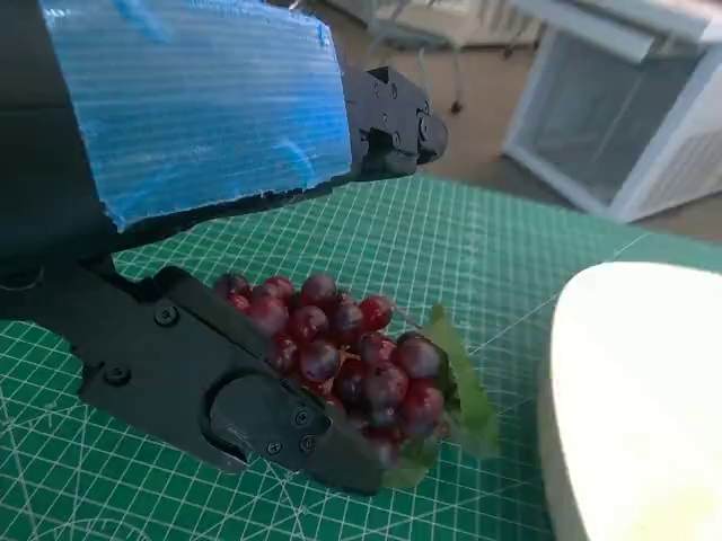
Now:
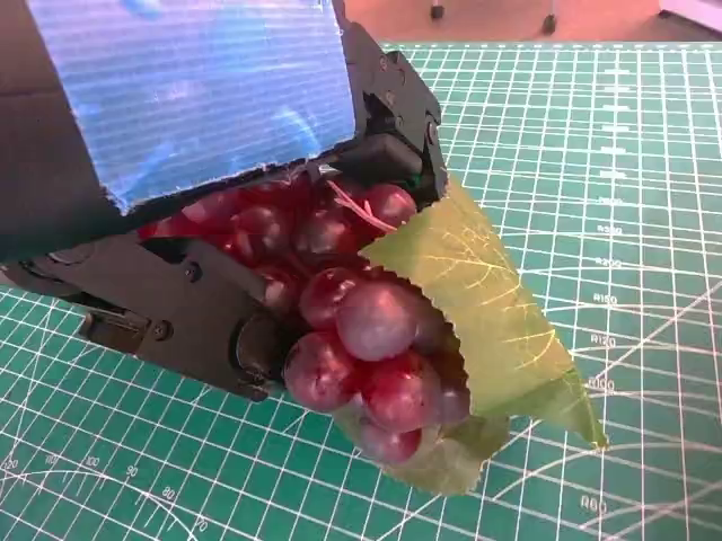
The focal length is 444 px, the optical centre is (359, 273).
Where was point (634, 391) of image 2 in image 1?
hidden
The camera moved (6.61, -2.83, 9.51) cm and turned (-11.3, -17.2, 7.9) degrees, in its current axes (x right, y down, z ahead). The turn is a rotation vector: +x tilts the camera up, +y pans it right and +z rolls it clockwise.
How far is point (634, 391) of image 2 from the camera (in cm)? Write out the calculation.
Match in image 1: hidden, so can't triangulate
Estimated depth ~ 16.0 cm
